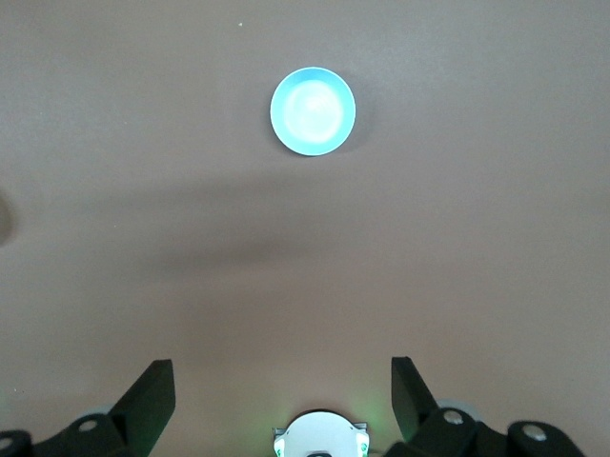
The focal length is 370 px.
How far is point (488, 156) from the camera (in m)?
0.568
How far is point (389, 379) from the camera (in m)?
0.685
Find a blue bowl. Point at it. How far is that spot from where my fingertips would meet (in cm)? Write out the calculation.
Where the fingertips would meet: pixel (283, 364), depth ≈ 16.4 cm
Blue bowl: pixel (314, 111), depth ≈ 55.0 cm
Ahead = object depth − fingertip depth = 55.0 − 16.4 = 38.6 cm
Right of the fingertips ≈ 2.1 cm
Down from the fingertips ≈ -23.6 cm
Total distance = √(ahead² + right² + down²) = √(38.6² + 2.1² + (-23.6)²) = 45.3 cm
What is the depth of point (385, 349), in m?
0.667
